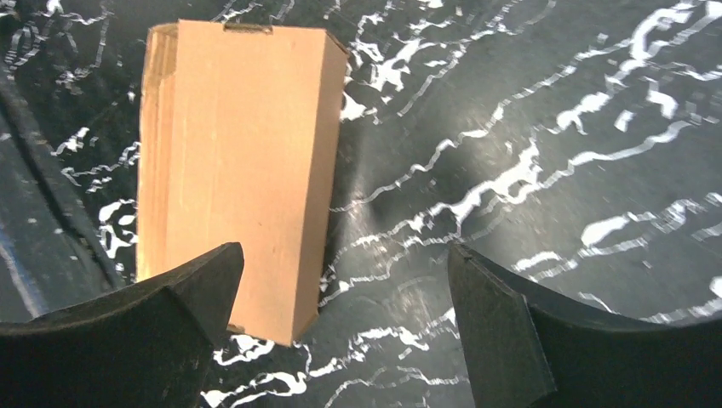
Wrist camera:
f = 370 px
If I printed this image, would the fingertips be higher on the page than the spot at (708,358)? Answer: yes
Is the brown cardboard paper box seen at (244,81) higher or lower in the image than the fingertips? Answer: higher
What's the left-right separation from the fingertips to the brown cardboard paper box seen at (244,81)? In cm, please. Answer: 5.6 to the left
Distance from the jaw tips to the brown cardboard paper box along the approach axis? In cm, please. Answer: 10.4
